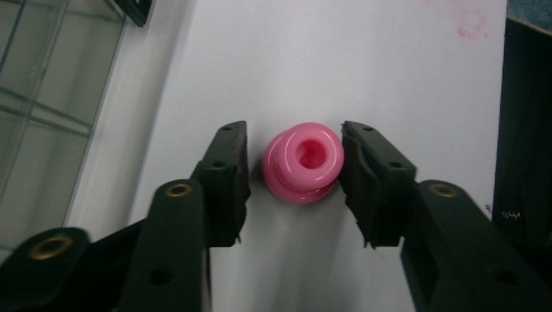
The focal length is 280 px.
What depth would a depth sensor at the camera report for the surface at 94,148 in centimeters? Approx. 10.7 cm.
What depth would a depth sensor at the camera report for the surface at 551,194 in centimeters? Approx. 15.9 cm.
What depth would a depth sensor at the camera report for the surface at 52,156 in centimeters? Approx. 10.5 cm.
What depth would a depth sensor at the camera report for the surface at 298,89 in centimeters? Approx. 11.4 cm.
What depth would a depth sensor at the camera report for the surface at 132,194 in centimeters? Approx. 10.5 cm.
